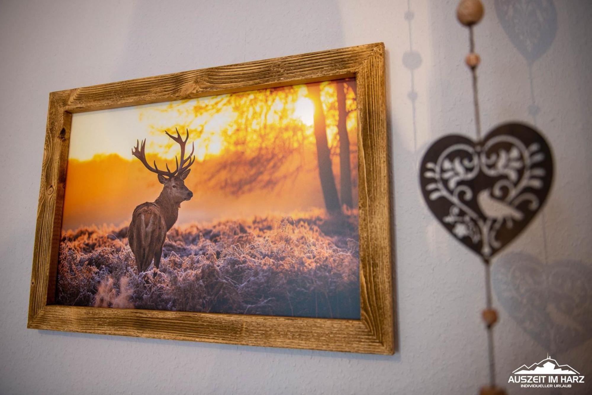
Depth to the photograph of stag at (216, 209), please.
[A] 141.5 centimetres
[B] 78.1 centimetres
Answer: B
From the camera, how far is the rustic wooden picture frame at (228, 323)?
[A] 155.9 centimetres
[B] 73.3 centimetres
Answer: B
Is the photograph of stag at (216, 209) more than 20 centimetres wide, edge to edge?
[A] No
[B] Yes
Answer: B
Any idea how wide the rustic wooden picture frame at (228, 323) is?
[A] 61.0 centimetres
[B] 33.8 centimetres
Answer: A
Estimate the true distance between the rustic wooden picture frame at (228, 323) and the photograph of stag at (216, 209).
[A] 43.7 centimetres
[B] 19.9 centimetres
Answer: B
